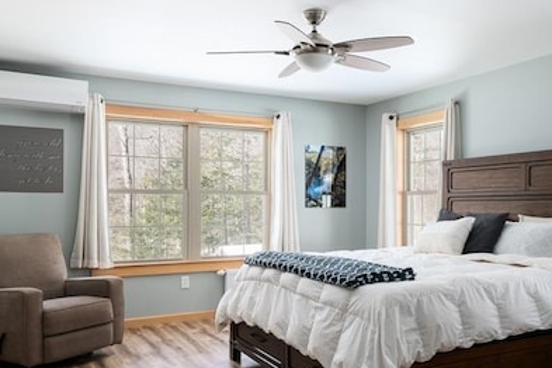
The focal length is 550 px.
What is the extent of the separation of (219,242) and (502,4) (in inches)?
151

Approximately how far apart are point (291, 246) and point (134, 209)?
5.50ft

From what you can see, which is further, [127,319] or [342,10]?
[127,319]

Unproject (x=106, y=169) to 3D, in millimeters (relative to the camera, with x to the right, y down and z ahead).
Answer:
(-1570, -128, 5413)

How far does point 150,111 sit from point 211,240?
1467mm

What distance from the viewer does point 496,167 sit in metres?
4.63

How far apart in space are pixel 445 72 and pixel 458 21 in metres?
1.43

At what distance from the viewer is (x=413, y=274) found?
2.86 m

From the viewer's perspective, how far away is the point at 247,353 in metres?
3.94

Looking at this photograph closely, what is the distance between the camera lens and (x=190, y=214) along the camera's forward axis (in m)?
5.90

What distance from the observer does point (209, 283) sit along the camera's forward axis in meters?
5.91

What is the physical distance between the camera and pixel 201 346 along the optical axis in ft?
15.3

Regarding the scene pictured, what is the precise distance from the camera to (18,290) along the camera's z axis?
164 inches

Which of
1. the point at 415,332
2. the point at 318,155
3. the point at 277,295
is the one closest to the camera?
the point at 415,332

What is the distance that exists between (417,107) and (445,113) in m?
0.61

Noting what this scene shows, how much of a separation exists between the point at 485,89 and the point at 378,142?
178 centimetres

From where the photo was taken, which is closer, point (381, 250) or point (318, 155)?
point (381, 250)

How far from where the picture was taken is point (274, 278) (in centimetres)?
358

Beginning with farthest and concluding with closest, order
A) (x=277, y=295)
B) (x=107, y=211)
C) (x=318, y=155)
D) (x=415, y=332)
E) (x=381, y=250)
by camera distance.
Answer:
1. (x=318, y=155)
2. (x=107, y=211)
3. (x=381, y=250)
4. (x=277, y=295)
5. (x=415, y=332)

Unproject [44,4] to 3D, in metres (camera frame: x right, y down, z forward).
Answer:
(-1.41, -1.10, 3.68)

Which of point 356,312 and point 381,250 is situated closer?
point 356,312

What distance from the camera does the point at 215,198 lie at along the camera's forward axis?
19.9 ft

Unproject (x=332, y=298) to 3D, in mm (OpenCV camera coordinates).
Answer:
(299, 607, 2873)
